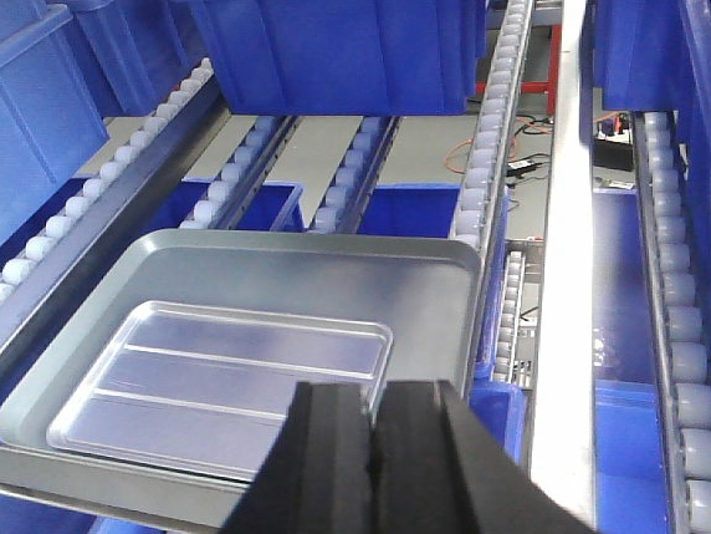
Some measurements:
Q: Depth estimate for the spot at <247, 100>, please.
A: roughly 808 millimeters
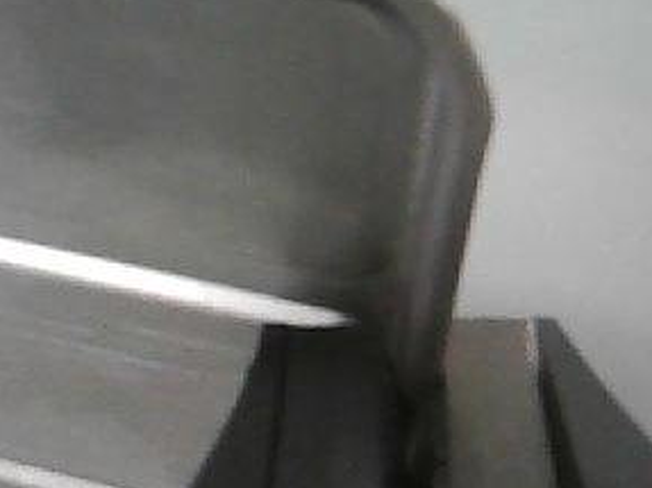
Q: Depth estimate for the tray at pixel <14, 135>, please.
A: roughly 119 millimeters
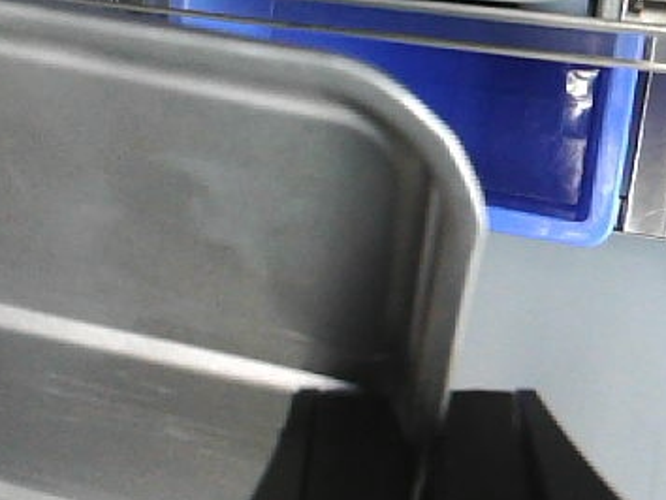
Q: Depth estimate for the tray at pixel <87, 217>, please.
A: roughly 137 millimeters
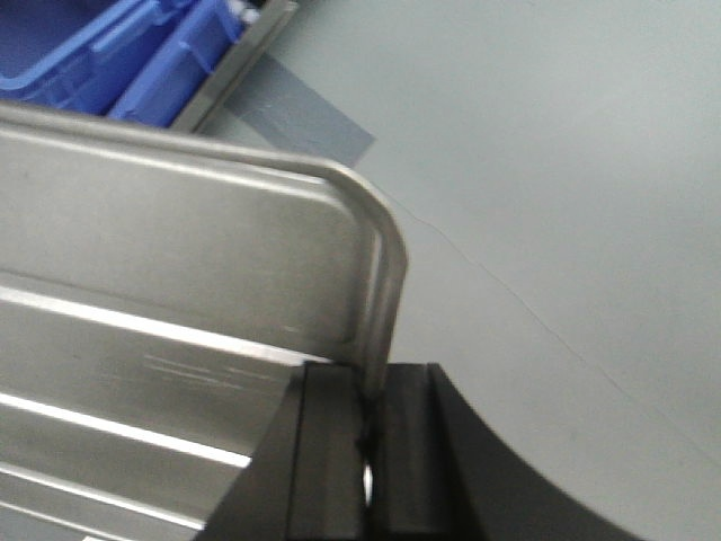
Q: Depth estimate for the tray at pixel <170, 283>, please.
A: roughly 113 millimeters
